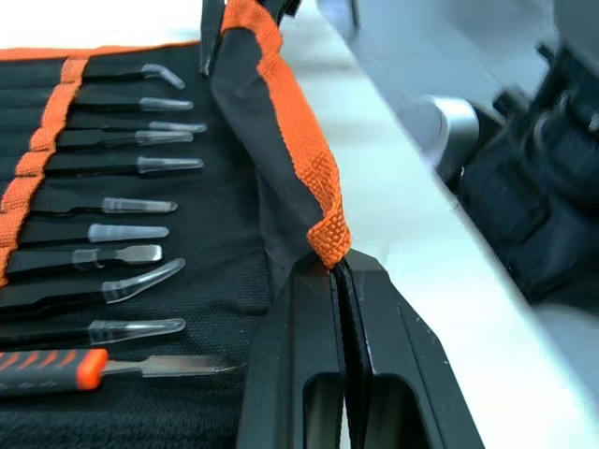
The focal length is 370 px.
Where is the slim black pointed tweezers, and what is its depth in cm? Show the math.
Location: (104, 207)
Opposite edges: (33, 200), (176, 208)
Size in pixels = √((176 - 33)² + (208 - 200)²) = 143 px
Physical size ≈ 5.2 cm
Distance from the camera = focal length × physical size / size in pixels = 370 × 5.2 / 143 = 13.5 cm
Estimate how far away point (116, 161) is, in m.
0.15
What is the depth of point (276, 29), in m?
0.14
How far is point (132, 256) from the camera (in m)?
0.12
